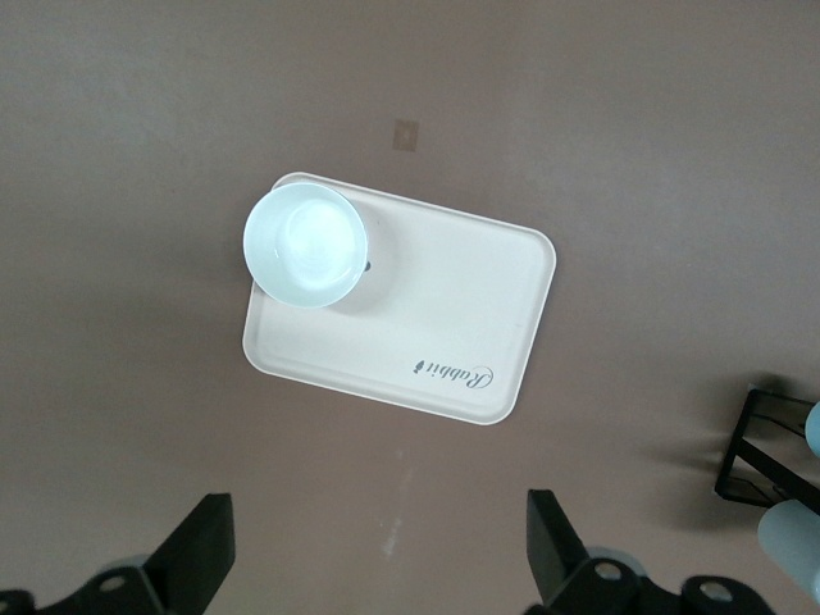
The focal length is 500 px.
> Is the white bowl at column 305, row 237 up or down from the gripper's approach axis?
up
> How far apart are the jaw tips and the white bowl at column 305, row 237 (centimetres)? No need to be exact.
39 cm
